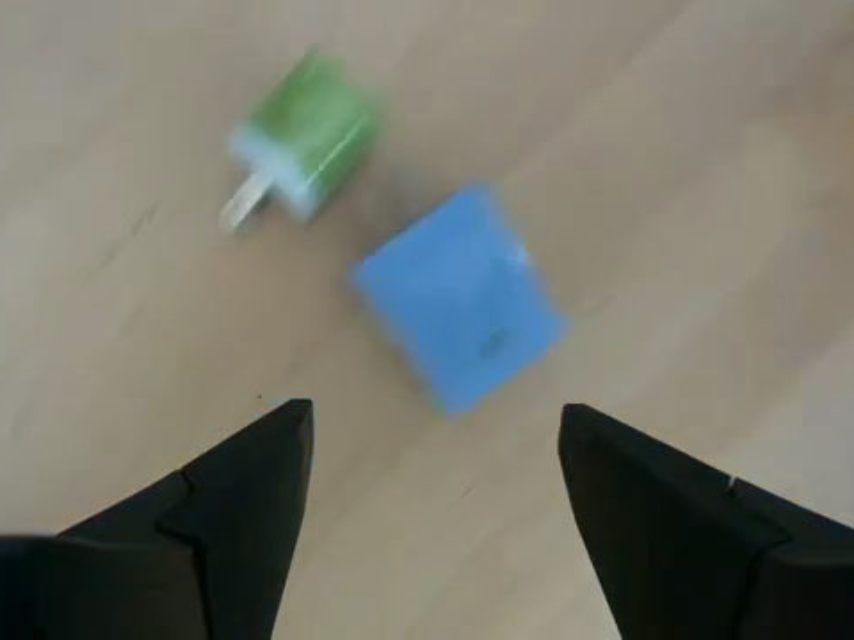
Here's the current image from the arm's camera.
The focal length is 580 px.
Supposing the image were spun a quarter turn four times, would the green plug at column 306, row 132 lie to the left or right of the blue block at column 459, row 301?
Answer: Left
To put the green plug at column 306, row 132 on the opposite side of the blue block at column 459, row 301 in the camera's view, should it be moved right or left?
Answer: Right
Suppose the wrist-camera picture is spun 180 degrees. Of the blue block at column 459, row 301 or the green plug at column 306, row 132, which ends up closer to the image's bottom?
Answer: The green plug
